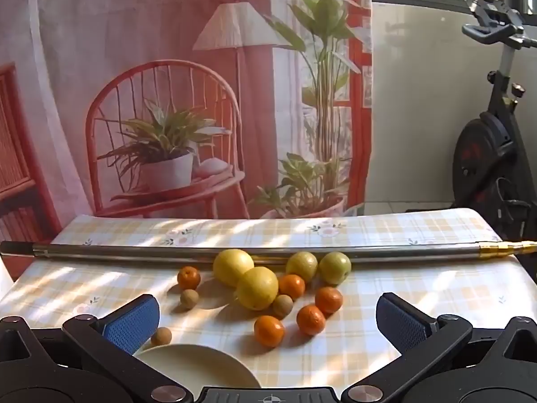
how wide the small orange @ (269,330) is? Tell me briefly.
Probably around 3.8 cm.
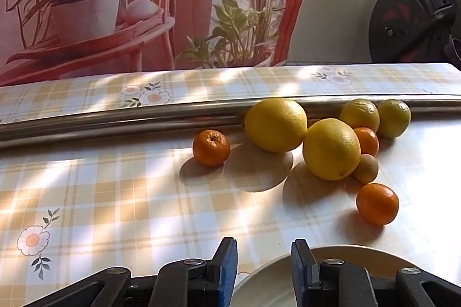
how wide the medium orange citrus fruit @ (212,149) is? Tell me briefly.
Probably around 3.5 cm.
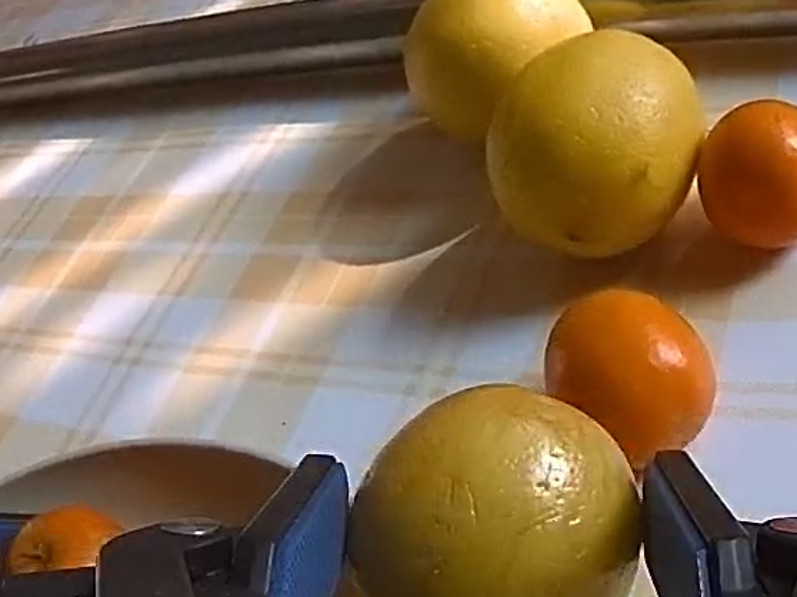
how wide the yellow citrus fruit @ (596,129) is? Tell me briefly.
Probably around 5.0 cm.
